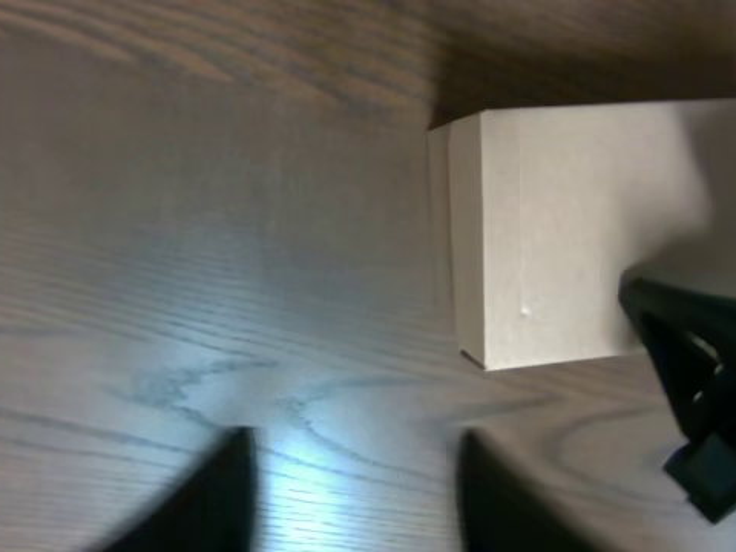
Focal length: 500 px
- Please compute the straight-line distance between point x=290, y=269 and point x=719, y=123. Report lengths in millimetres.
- 263 mm.
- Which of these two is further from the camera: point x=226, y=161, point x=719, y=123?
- Point x=226, y=161.
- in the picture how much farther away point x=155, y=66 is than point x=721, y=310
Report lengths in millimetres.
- 79 mm.
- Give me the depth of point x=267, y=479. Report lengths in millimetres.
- 367 mm.
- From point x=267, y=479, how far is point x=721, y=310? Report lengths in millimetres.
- 305 mm.
